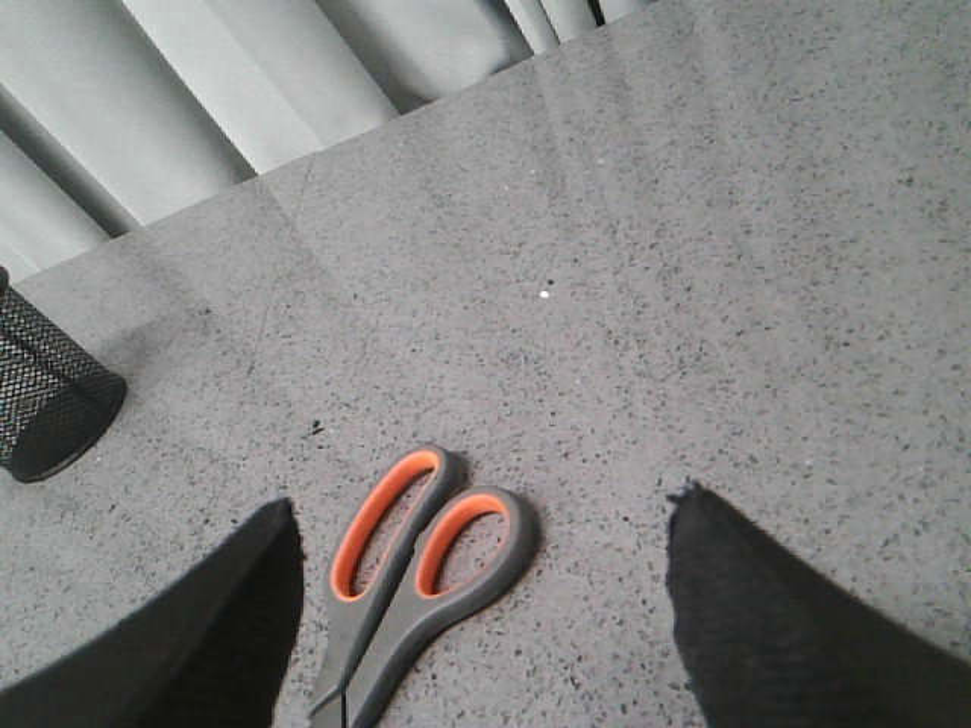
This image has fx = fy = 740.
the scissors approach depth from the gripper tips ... 11.2 centimetres
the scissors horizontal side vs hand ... left
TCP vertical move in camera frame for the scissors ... down
